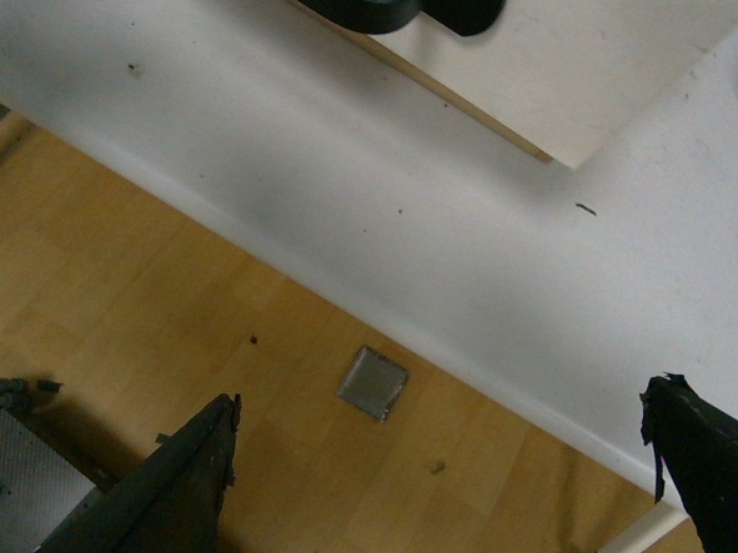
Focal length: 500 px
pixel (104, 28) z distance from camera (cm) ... 30.4
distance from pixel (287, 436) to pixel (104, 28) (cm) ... 77.0
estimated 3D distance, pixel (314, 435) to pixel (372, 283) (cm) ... 72.4
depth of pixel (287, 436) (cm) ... 92.9
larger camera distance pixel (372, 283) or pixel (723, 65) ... pixel (723, 65)
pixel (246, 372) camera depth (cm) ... 95.1
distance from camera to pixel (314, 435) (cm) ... 93.5
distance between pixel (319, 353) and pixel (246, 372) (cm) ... 14.2
